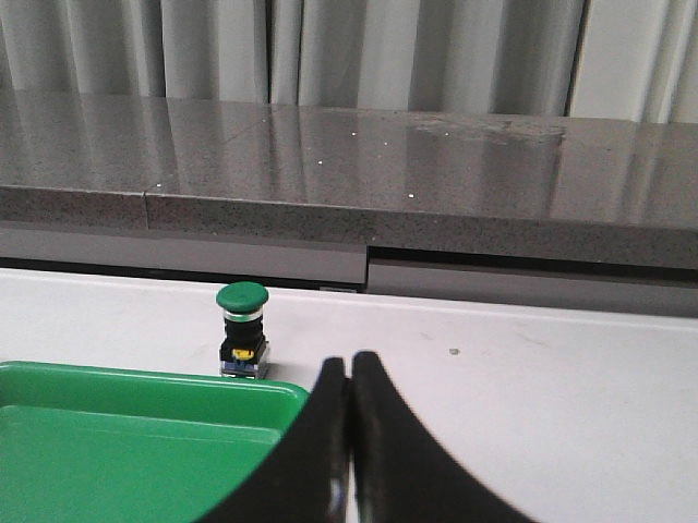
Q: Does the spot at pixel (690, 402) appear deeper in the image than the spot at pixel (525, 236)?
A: no
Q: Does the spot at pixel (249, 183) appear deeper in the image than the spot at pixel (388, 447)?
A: yes
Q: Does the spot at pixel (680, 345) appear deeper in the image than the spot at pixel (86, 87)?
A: no
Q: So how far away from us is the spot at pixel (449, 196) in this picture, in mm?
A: 557
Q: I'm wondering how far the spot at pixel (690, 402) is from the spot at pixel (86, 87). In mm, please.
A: 1064
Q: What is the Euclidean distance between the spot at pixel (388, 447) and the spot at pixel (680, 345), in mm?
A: 513
